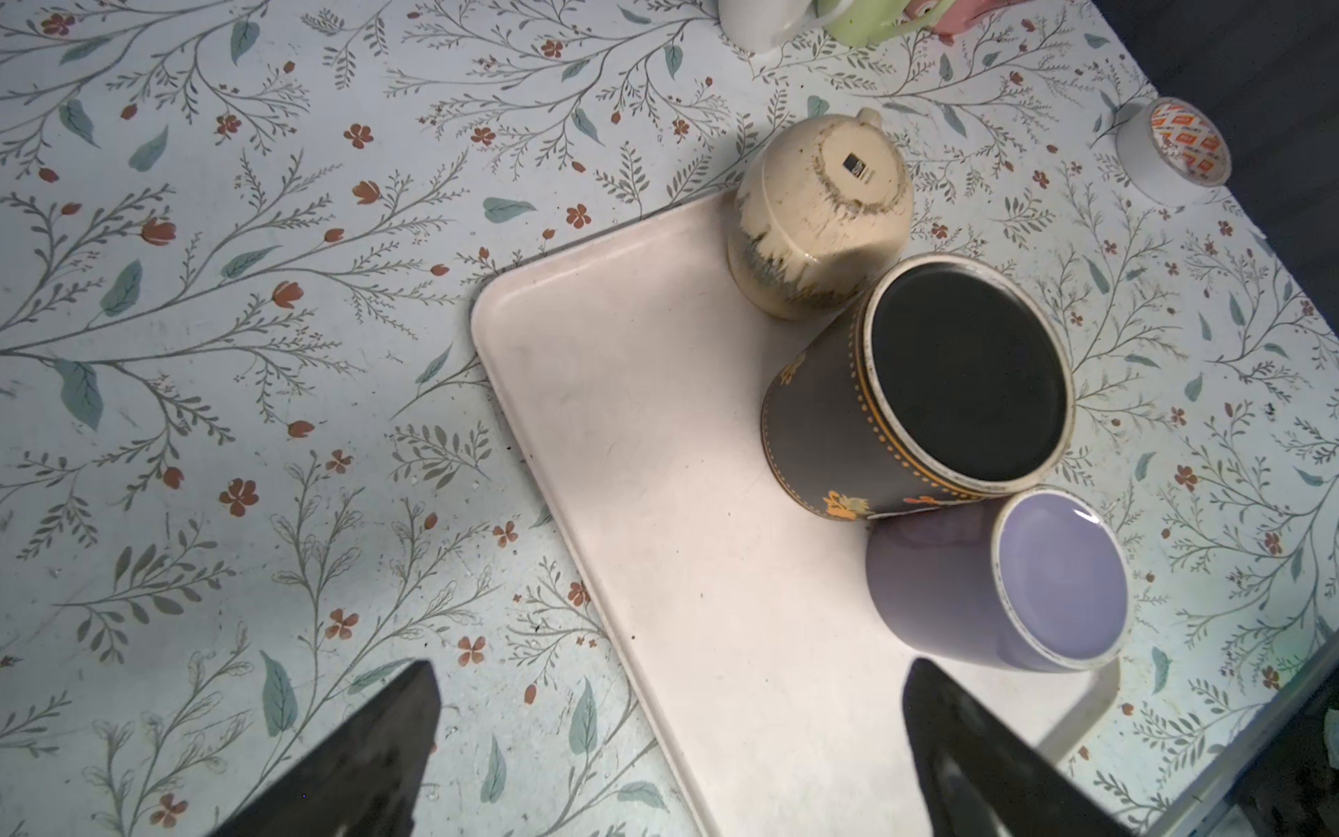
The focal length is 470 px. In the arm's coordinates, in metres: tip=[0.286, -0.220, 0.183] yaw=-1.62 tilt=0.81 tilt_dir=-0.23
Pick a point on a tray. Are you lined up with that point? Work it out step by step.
Tray: pixel (630, 353)
Going straight down, the gripper lands at: (613, 624)
Error right in the image ~ 0.006 m
Error up in the image ~ 0.145 m
Image right, in the arm's axes = (cos(yaw), sin(yaw)) = (cos(-1.62), sin(-1.62)) = (-0.049, -0.999)
Image up, in the arm's axes = (-sin(yaw), cos(yaw)) = (0.999, -0.049)
Move = error right * image right + error up * image up = 0.006 * (-0.049, -0.999) + 0.145 * (0.999, -0.049) = (0.145, -0.013) m
Target = tip + move = (0.286, -0.220) + (0.145, -0.013) = (0.431, -0.233) m
Length of the move = sqrt(0.145**2 + (-0.013)**2) = 0.146 m
Lined up (within 0.02 m)? 0.146 >= 0.02, so no
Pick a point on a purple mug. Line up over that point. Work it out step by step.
Purple mug: pixel (997, 579)
Going straight down, the gripper lands at: (613, 624)
Error right in the image ~ 0.158 m
Error up in the image ~ 0.019 m
Image right, in the arm's axes = (cos(yaw), sin(yaw)) = (cos(-1.62), sin(-1.62)) = (-0.049, -0.999)
Image up, in the arm's axes = (-sin(yaw), cos(yaw)) = (0.999, -0.049)
Move = error right * image right + error up * image up = 0.158 * (-0.049, -0.999) + 0.019 * (0.999, -0.049) = (0.011, -0.159) m
Target = tip + move = (0.286, -0.220) + (0.011, -0.159) = (0.297, -0.379) m
Length of the move = sqrt(0.011**2 + (-0.159)**2) = 0.159 m
Already lined up (within 0.02 m)? 0.159 >= 0.02, so no
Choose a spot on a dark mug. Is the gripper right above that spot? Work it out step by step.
Dark mug: pixel (918, 413)
Going straight down, the gripper lands at: (613, 624)
Error right in the image ~ 0.112 m
Error up in the image ~ 0.078 m
Image right, in the arm's axes = (cos(yaw), sin(yaw)) = (cos(-1.62), sin(-1.62)) = (-0.049, -0.999)
Image up, in the arm's axes = (-sin(yaw), cos(yaw)) = (0.999, -0.049)
Move = error right * image right + error up * image up = 0.112 * (-0.049, -0.999) + 0.078 * (0.999, -0.049) = (0.072, -0.116) m
Target = tip + move = (0.286, -0.220) + (0.072, -0.116) = (0.358, -0.336) m
Length of the move = sqrt(0.072**2 + (-0.116)**2) = 0.137 m
Lined up (within 0.02 m)? 0.137 >= 0.02, so no
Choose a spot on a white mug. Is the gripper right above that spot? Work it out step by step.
White mug: pixel (764, 33)
Going straight down, the gripper lands at: (613, 624)
Error right in the image ~ 0.102 m
Error up in the image ~ 0.392 m
Image right, in the arm's axes = (cos(yaw), sin(yaw)) = (cos(-1.62), sin(-1.62)) = (-0.049, -0.999)
Image up, in the arm's axes = (-sin(yaw), cos(yaw)) = (0.999, -0.049)
Move = error right * image right + error up * image up = 0.102 * (-0.049, -0.999) + 0.392 * (0.999, -0.049) = (0.387, -0.121) m
Target = tip + move = (0.286, -0.220) + (0.387, -0.121) = (0.673, -0.341) m
Length of the move = sqrt(0.387**2 + (-0.121)**2) = 0.405 m
Lined up (within 0.02 m)? 0.405 >= 0.02, so no
